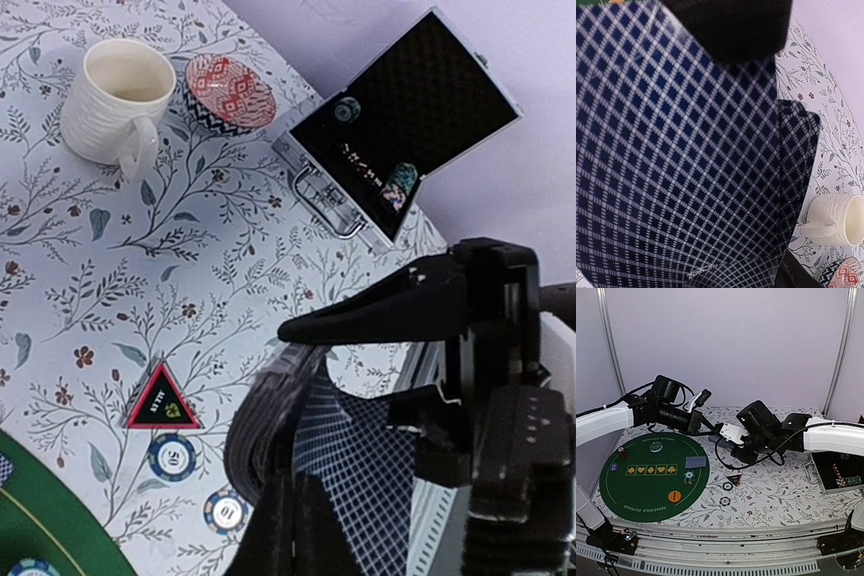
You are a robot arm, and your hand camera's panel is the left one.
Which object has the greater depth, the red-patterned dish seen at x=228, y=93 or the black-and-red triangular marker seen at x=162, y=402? red-patterned dish
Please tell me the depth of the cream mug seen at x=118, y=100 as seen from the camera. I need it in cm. 28.9
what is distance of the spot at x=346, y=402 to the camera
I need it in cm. 17.1
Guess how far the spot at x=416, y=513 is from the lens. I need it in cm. 41.7
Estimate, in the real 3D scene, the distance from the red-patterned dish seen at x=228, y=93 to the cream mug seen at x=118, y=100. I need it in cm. 20.8
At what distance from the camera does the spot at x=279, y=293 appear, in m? 0.427
